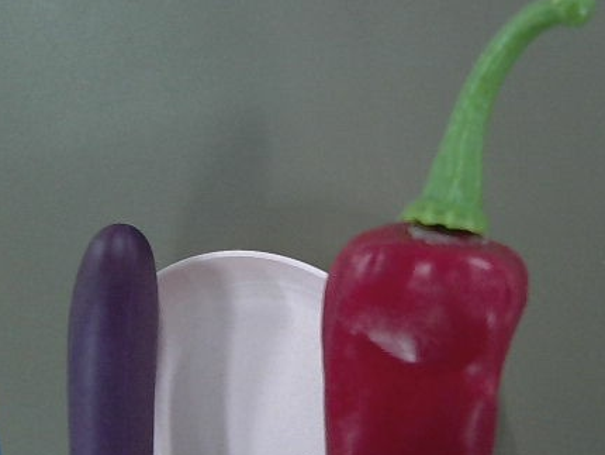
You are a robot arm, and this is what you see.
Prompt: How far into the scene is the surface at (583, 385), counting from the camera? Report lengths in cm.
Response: Estimated at 28.7 cm.

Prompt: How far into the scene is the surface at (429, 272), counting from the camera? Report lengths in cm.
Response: Estimated at 12.0 cm.

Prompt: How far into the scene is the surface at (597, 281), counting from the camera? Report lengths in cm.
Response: Estimated at 28.3 cm.

